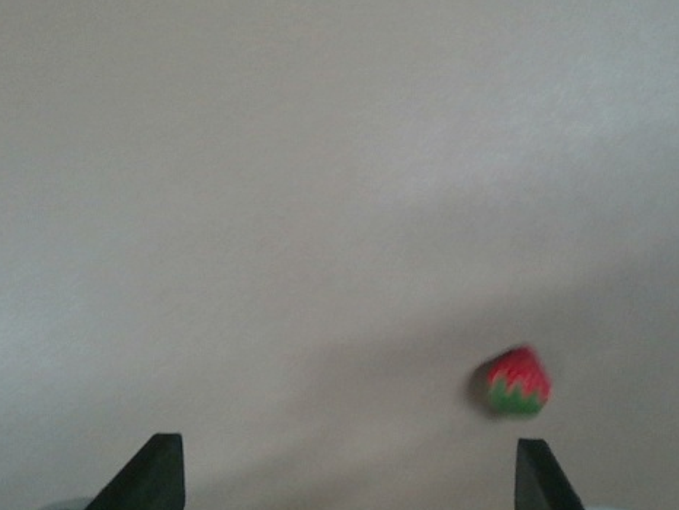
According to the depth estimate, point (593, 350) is 296 millimeters from the camera.
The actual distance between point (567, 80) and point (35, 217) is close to 280 millimeters.
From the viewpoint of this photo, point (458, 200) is 293 millimeters away.
